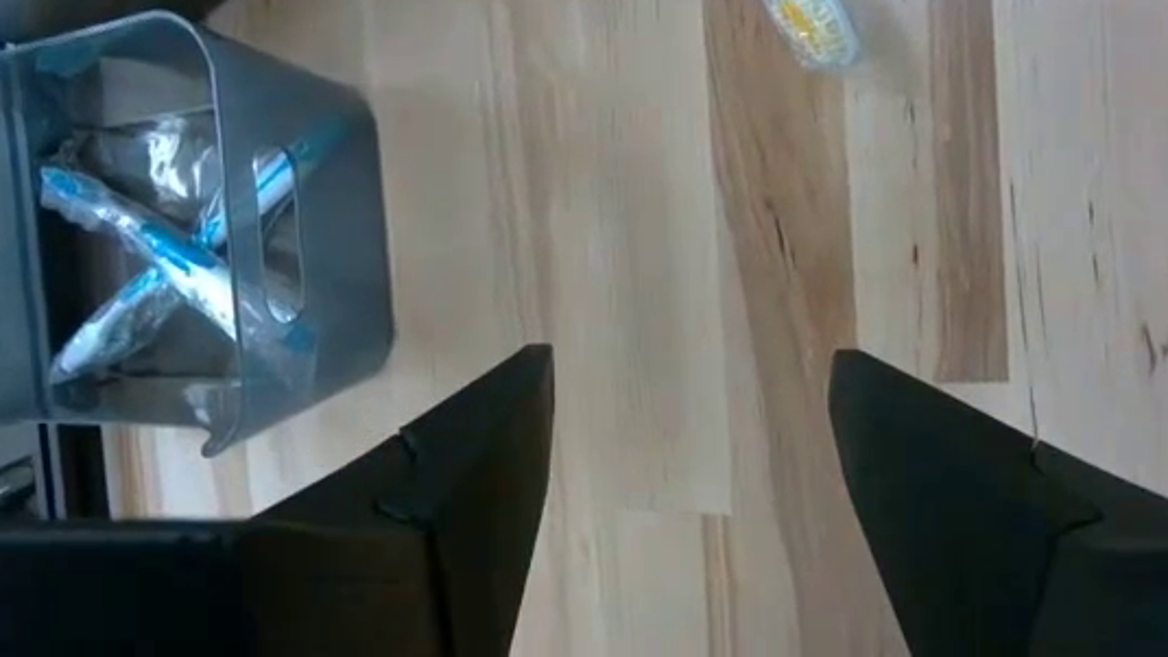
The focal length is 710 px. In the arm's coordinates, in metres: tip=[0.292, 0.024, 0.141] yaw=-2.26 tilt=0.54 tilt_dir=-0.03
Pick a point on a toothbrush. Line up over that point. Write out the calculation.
Toothbrush: at (808, 14)
Where the gripper would land: (802, 352)
Error right in the picture ≈ 0.006 m
Error up in the picture ≈ 0.107 m
Picture right, in the arm's axes = (cos(yaw), sin(yaw)) = (cos(-2.26), sin(-2.26)) = (-0.636, -0.772)
Picture up, in the arm's axes = (-sin(yaw), cos(yaw)) = (0.772, -0.636)
Move = error right × picture right + error up × picture up = 0.006 × (-0.636, -0.772) + 0.107 × (0.772, -0.636) = (0.079, -0.073) m
Target = tip + move = (0.292, 0.024) + (0.079, -0.073) = (0.371, -0.049) m
Distance to move = √(0.079² + (-0.073)²) = 0.108 m
Lined up before the move (within 0.02 m)? 0.108 ≥ 0.02, so no
